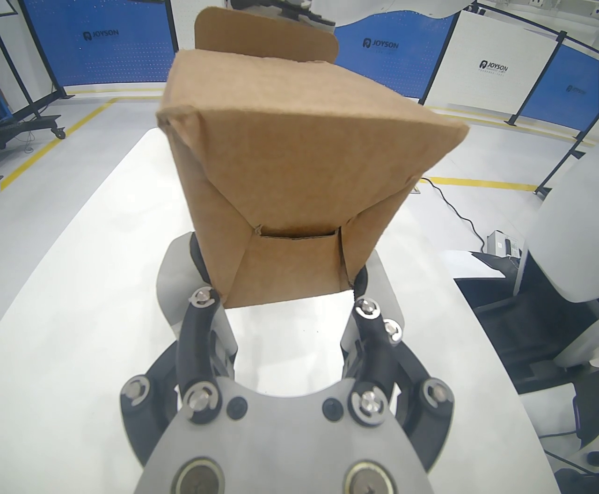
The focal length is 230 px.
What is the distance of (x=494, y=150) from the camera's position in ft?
7.233

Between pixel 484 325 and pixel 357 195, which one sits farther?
pixel 484 325

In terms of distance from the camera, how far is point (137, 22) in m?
2.006

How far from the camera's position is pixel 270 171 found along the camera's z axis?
0.063 metres

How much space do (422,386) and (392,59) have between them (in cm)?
343.0

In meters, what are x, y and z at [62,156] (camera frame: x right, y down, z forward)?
(-1.733, -0.733, 1.604)

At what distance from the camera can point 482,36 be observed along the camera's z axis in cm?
218.7

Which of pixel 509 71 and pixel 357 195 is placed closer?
pixel 357 195

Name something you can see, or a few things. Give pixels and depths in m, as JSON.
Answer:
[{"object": "carton", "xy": [290, 154], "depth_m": 0.059}]

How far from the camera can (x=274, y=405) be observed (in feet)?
0.203

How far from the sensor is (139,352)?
0.231 metres

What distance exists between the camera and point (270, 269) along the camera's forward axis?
0.097 meters

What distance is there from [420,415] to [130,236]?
39.6 centimetres

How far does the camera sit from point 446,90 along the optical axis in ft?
8.760

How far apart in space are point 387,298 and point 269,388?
0.589 ft

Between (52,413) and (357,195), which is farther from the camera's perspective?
(52,413)

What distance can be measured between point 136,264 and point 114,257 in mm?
38

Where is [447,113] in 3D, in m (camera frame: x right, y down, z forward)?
(2.133, -1.823, 2.817)
